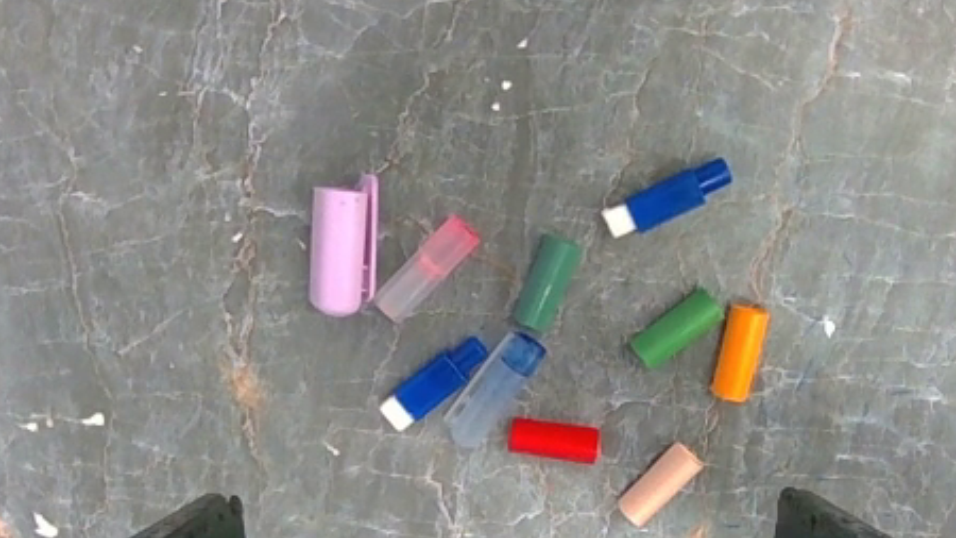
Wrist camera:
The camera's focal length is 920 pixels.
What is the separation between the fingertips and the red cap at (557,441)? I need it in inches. around 6.4 in
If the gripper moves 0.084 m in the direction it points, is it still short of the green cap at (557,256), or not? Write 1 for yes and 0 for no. 1
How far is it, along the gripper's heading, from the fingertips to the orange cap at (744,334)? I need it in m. around 0.124 m
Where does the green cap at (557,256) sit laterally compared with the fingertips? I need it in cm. right by 1.6 cm
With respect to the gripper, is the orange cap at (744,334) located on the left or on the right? right
